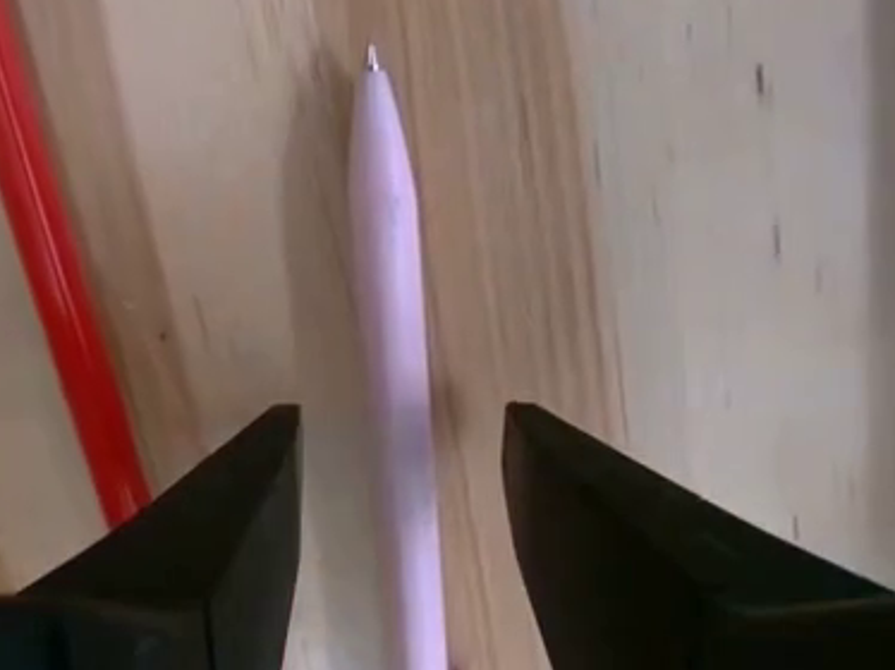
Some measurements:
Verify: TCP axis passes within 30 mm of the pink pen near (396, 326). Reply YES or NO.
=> YES
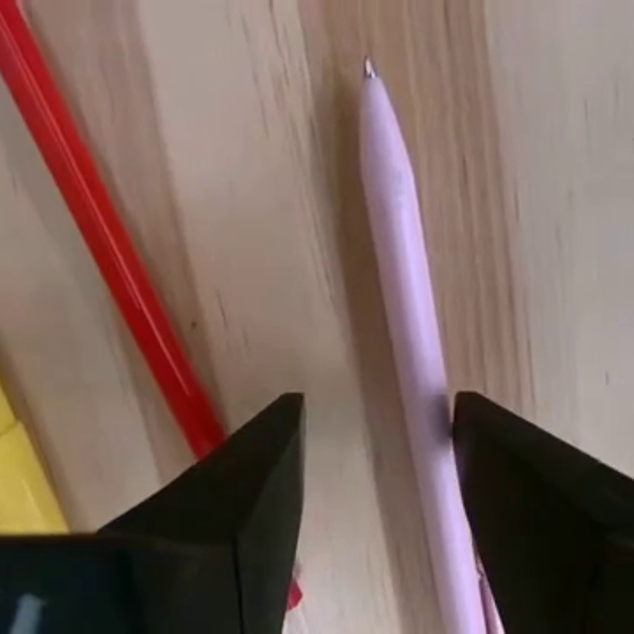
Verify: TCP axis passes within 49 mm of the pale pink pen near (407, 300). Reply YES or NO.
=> YES
